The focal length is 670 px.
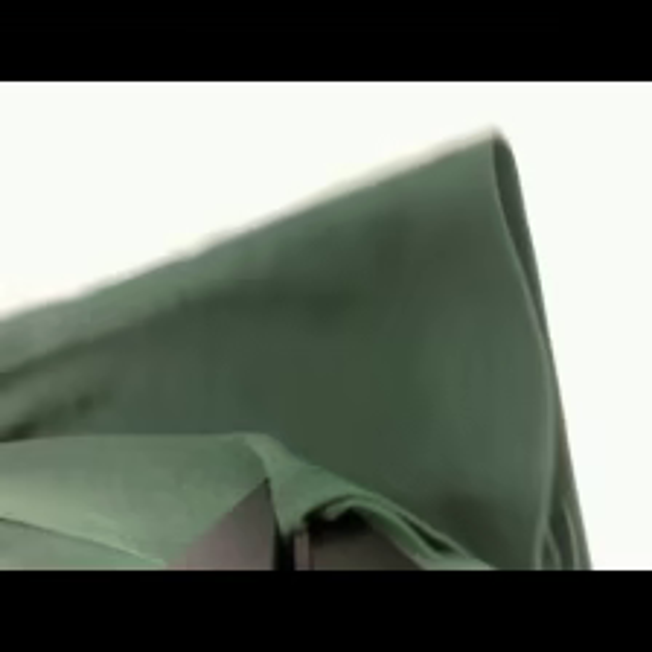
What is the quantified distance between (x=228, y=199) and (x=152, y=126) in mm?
50

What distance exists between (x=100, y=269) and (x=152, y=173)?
6.4 cm

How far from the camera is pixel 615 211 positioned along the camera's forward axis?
18.6 centimetres

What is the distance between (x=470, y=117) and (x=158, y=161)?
140mm

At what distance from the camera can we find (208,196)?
0.278 metres

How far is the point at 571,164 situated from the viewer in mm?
188

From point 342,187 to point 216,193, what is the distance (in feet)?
0.200

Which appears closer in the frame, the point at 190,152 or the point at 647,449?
the point at 647,449

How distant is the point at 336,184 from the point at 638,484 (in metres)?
0.140

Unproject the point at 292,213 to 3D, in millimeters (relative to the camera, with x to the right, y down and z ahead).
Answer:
(4, -56, 253)

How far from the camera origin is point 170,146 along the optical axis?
0.283 m

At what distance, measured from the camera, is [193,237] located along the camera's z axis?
0.290 meters

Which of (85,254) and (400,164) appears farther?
(85,254)

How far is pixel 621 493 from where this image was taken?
209 mm

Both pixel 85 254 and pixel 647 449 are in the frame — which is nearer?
pixel 647 449

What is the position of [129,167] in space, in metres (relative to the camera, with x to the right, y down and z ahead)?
(-0.069, -0.088, 0.300)

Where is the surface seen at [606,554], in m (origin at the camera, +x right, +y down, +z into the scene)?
(0.105, 0.063, 0.218)

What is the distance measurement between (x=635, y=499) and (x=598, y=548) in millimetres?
23

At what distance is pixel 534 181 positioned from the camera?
19.7 cm

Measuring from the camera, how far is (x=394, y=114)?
218 millimetres

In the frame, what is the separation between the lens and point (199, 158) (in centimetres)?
27.5
